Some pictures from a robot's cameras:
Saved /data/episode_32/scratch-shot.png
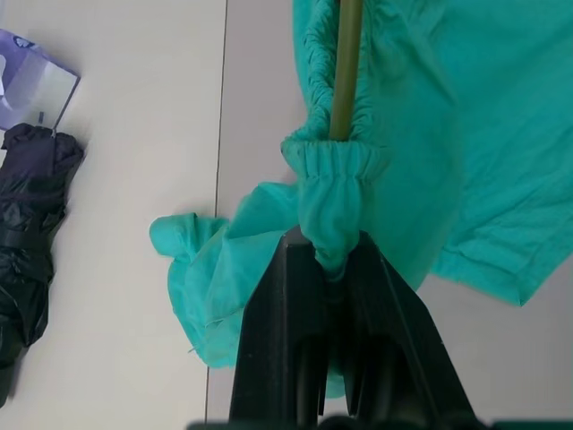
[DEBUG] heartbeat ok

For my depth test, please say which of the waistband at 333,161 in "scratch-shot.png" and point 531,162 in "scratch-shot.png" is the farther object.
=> point 531,162 in "scratch-shot.png"
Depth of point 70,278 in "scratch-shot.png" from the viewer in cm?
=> around 38.2 centimeters
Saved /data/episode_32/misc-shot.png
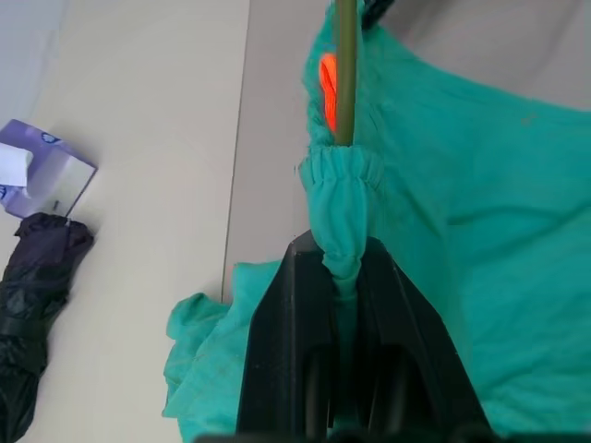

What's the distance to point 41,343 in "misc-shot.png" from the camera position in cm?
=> around 38.7 centimeters
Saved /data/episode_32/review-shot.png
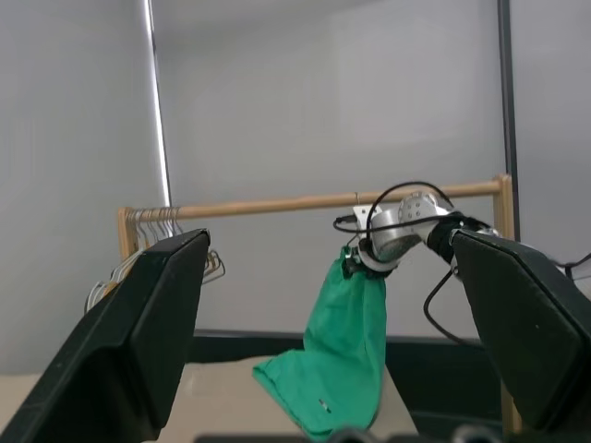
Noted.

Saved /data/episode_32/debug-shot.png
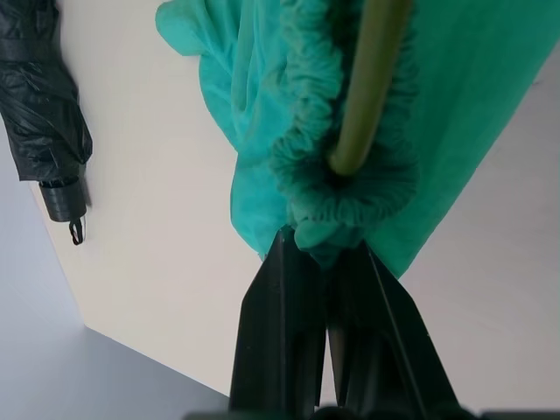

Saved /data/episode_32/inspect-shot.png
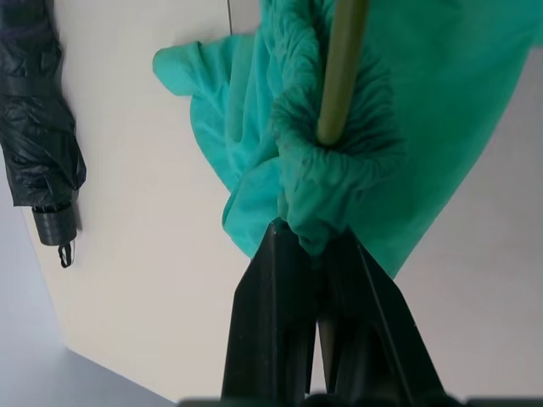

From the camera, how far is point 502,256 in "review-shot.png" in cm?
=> around 8.1 centimeters
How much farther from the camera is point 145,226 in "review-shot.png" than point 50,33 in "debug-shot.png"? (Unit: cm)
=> 46.6 centimeters
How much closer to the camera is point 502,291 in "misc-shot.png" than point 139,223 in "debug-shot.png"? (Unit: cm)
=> 14.6 centimeters
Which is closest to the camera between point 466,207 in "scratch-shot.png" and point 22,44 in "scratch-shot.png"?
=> point 466,207 in "scratch-shot.png"
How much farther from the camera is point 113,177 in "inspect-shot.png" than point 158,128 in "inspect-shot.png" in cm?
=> around 5.8 centimeters
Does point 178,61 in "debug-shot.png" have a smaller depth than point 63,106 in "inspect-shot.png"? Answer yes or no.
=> yes
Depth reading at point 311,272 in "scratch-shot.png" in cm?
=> around 6.5 centimeters
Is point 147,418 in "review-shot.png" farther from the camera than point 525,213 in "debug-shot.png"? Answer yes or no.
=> no
